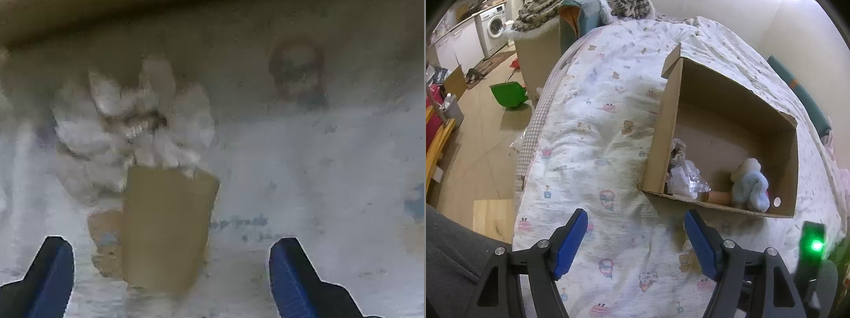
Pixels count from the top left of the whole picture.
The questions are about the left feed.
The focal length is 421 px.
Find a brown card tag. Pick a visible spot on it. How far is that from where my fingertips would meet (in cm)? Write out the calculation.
Where the fingertips would meet: at (175, 256), depth ≈ 12.9 cm
Brown card tag: at (168, 230), depth ≈ 15.0 cm
Ahead = object depth − fingertip depth = 15.0 − 12.9 = 2.1 cm
Right of the fingertips ≈ -0.2 cm
Down from the fingertips ≈ -0.4 cm
Total distance = √(ahead² + right² + down²) = √(2.1² + (-0.2)² + (-0.4)²) = 2.1 cm
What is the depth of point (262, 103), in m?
0.150
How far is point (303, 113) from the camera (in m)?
0.142
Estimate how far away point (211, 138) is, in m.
0.157
